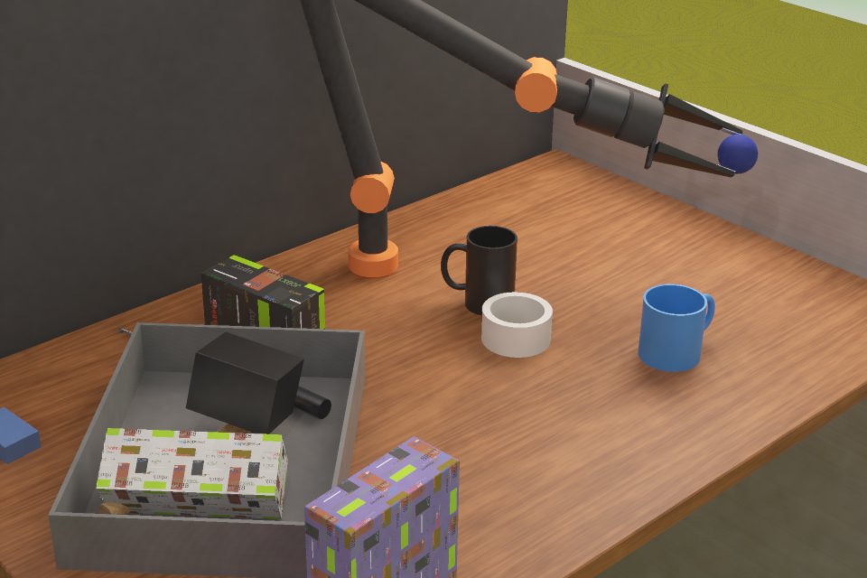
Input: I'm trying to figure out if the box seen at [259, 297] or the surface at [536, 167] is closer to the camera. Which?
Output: box seen at [259, 297]
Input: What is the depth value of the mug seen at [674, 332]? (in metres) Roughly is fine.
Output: 1.8
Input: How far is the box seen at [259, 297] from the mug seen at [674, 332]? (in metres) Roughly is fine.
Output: 0.6
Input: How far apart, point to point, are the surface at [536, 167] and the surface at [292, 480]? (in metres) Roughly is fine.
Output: 1.0
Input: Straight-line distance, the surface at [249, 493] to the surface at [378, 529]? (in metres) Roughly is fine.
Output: 0.3
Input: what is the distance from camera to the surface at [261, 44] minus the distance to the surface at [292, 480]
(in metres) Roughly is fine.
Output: 0.3
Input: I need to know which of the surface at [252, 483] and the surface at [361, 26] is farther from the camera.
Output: surface at [361, 26]
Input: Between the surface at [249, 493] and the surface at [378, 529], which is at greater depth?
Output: surface at [249, 493]
